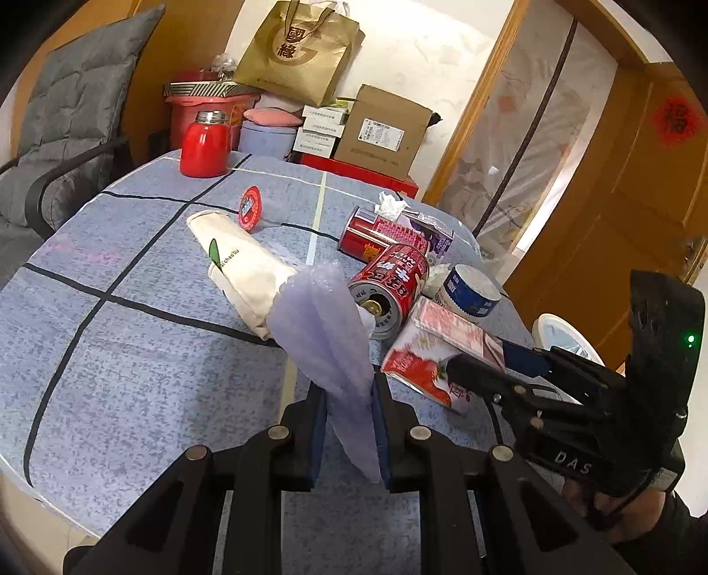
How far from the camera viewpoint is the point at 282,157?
74.8cm

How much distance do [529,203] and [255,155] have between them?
143.5 centimetres

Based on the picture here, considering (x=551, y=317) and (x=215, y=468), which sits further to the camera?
(x=551, y=317)

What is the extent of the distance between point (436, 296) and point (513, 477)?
0.191 metres

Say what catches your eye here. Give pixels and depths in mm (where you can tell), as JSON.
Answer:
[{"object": "brown paper bag", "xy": [301, 49]}, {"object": "small red lid", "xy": [251, 208], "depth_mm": 242}, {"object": "grey chair", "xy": [67, 133]}, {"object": "blue checked tablecloth", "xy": [133, 354], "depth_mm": 126}, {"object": "rolled cream cloth bag", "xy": [239, 266], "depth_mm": 143}, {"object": "lilac foam net sleeve", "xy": [323, 319]}]

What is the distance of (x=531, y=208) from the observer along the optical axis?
1221mm

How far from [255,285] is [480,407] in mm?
184

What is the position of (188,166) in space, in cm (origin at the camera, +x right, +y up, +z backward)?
(-24.1, 21.2, -31.0)

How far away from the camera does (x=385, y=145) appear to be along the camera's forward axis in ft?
2.387

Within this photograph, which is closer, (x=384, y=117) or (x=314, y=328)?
(x=314, y=328)

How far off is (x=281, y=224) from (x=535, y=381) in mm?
325

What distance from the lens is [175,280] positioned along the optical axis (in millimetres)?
181

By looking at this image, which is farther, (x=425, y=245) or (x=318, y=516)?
(x=425, y=245)

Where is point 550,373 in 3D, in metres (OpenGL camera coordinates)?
(0.146, -0.048, -0.156)

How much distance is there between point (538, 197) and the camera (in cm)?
117.0

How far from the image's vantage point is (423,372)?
0.171m

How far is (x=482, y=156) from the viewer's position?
1074 millimetres

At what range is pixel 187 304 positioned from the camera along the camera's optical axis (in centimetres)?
17.0
